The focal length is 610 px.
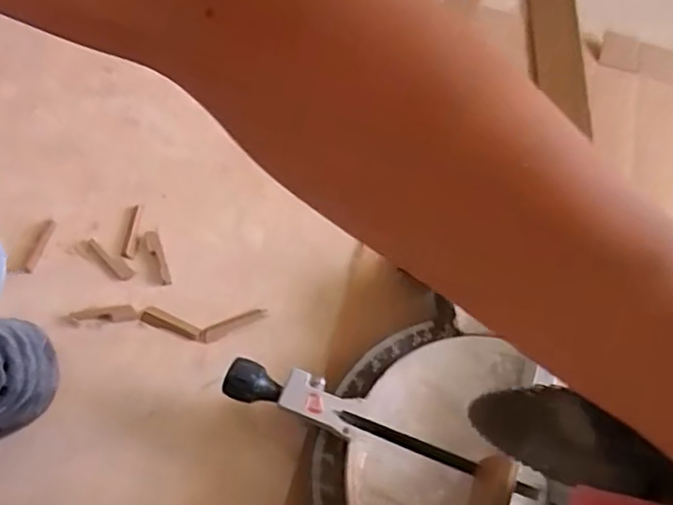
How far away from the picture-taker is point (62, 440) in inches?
25.15

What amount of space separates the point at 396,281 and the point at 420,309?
40 mm

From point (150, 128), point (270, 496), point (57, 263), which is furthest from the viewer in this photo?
point (150, 128)

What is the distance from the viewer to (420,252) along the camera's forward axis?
205 mm

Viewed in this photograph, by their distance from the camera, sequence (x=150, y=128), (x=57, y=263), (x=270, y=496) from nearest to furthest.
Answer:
(x=270, y=496) → (x=57, y=263) → (x=150, y=128)

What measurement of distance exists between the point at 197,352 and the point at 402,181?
50.7cm

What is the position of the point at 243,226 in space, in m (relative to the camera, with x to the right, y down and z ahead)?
(-0.106, -0.030, 0.694)

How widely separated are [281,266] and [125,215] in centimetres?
19.7

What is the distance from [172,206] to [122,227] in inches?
2.43

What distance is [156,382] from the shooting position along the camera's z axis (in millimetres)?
638

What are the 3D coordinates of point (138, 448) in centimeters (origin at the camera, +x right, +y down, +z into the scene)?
(-20.7, 20.5, 63.4)

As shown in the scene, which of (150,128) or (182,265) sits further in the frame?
(150,128)

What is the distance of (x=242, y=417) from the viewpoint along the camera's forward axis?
0.628 meters

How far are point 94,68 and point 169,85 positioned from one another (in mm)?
104

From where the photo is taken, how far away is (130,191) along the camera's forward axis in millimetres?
722

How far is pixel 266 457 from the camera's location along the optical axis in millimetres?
621

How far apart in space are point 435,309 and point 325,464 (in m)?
0.199

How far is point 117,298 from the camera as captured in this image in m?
0.664

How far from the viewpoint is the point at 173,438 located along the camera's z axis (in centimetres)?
63.2

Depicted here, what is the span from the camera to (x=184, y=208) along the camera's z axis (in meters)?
0.717

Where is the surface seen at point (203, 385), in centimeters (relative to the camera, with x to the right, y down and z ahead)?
(-14.1, 14.0, 63.8)

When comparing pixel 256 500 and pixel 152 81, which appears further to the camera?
pixel 152 81
